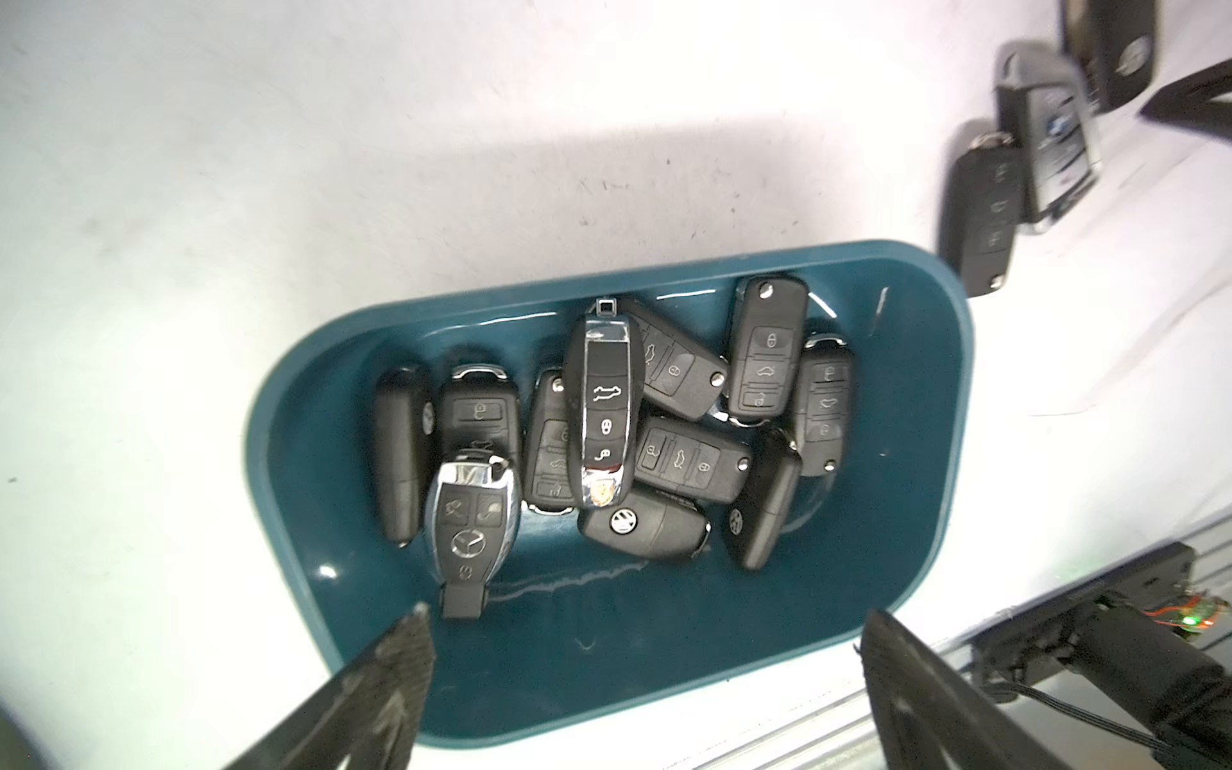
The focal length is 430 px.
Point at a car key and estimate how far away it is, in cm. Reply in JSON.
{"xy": [690, 461], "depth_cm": 19.7}
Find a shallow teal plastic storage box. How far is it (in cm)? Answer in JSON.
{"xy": [600, 632], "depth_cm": 19.6}
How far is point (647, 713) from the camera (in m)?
0.281
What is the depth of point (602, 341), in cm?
15.8
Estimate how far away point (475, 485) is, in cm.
16.8
